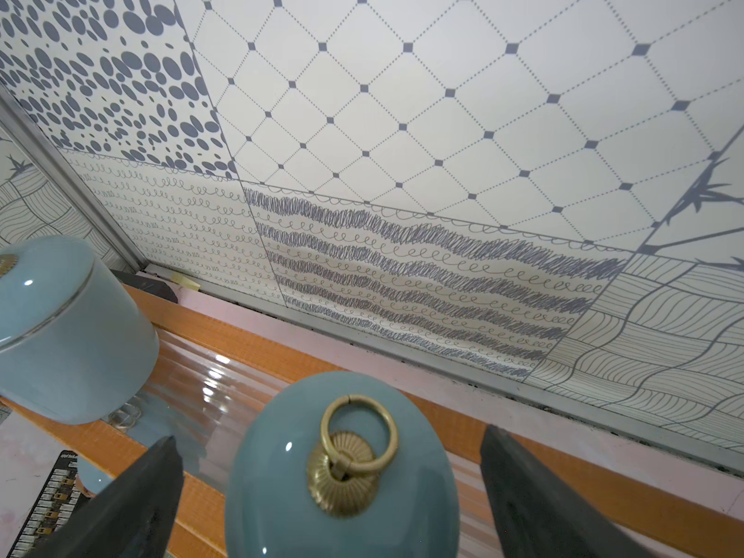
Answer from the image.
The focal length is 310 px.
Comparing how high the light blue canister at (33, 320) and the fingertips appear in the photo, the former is higher.
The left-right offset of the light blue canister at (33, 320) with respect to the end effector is 14.1 cm left.
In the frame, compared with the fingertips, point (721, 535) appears lower.
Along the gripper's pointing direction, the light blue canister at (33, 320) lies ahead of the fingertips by 5.9 cm.
